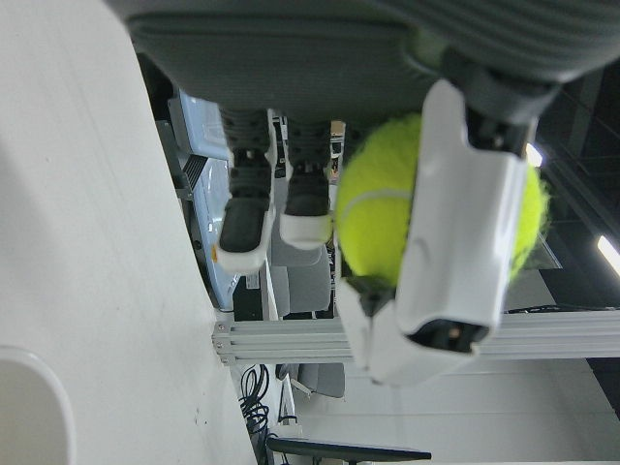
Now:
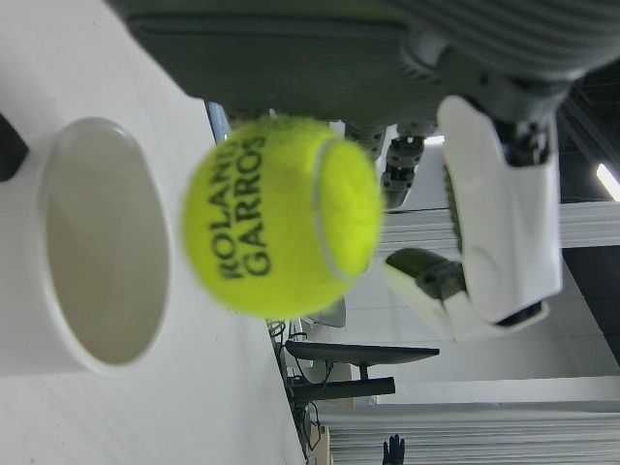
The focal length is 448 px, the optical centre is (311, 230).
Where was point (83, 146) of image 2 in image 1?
out of view
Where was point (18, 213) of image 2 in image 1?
out of view
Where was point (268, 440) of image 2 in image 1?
out of view
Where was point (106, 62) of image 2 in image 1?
[61, 193]
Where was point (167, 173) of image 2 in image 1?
[129, 291]
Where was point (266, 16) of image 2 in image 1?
on the gripper
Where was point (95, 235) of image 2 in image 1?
out of view
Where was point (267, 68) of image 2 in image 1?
on the gripper
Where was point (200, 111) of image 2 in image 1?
[176, 215]
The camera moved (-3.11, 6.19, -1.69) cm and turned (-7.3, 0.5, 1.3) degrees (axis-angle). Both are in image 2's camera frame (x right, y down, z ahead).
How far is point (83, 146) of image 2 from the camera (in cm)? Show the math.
In image 1: out of view, so can't triangulate
Depth: about 17.1 cm
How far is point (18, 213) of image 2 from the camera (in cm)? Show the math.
In image 1: out of view, so can't triangulate
Depth: about 13.0 cm
